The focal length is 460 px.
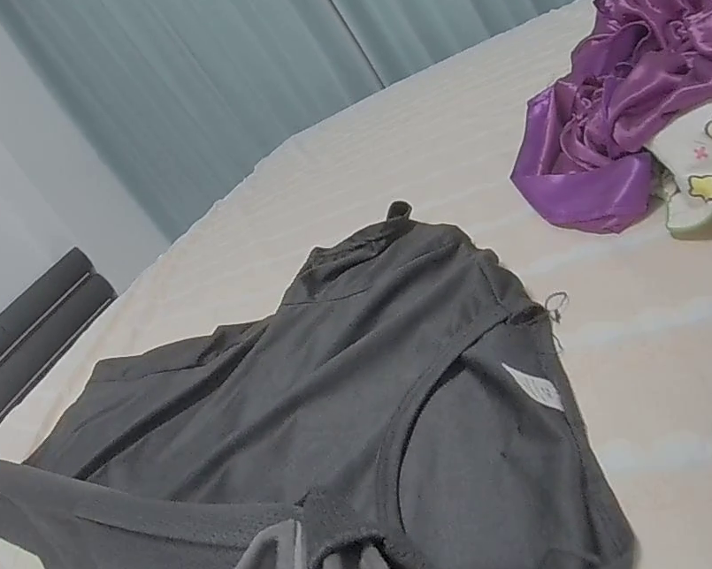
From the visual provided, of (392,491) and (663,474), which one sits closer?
(663,474)

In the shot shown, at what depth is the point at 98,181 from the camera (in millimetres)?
2300

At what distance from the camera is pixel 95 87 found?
2023mm

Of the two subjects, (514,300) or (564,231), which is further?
(564,231)

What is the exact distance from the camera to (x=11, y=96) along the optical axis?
193.6 cm

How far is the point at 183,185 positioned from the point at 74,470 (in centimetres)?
214.5

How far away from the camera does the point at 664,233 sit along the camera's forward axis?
0.862 feet

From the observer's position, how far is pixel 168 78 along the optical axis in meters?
1.903

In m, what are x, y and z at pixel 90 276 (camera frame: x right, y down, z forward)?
(-1.403, -0.042, 2.185)

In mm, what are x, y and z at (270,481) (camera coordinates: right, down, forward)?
(-49, 117, 254)

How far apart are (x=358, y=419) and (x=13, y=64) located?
2.819 m

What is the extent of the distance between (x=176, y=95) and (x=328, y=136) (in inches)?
46.67

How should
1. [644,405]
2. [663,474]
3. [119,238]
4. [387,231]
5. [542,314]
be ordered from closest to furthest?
[663,474], [644,405], [542,314], [387,231], [119,238]

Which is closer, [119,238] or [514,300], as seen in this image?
[514,300]

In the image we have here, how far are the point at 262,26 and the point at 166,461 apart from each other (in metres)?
1.763

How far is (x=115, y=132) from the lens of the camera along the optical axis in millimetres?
2181

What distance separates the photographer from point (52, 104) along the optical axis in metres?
2.110

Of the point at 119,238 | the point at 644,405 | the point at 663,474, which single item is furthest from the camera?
the point at 119,238

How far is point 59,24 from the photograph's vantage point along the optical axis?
1.823m

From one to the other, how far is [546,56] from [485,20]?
836mm

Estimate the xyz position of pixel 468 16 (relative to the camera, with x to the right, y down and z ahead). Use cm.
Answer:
(39.4, -89.2, 140.3)

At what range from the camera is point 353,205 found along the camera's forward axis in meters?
0.608

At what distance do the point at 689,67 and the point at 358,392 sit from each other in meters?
0.307
